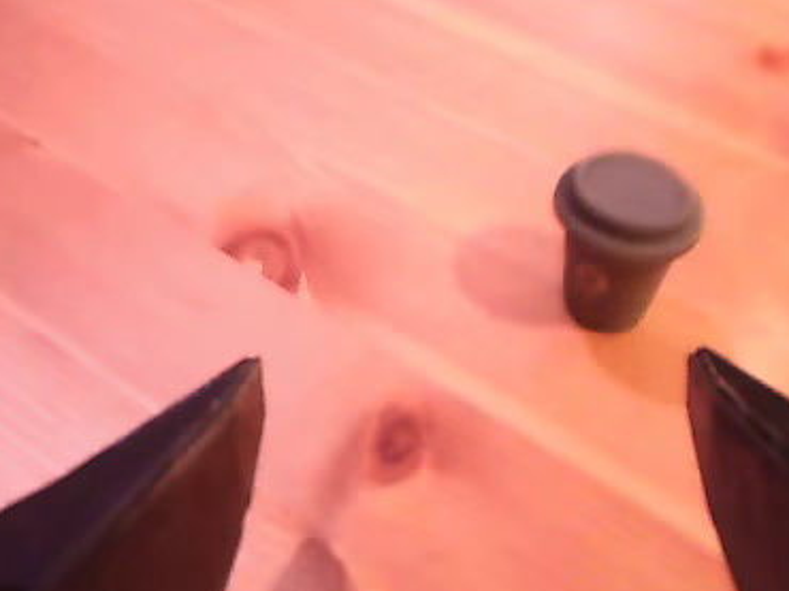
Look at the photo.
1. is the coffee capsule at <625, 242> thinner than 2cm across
no
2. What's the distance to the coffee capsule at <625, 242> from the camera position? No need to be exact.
23cm
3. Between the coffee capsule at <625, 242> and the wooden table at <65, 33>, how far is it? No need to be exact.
22cm
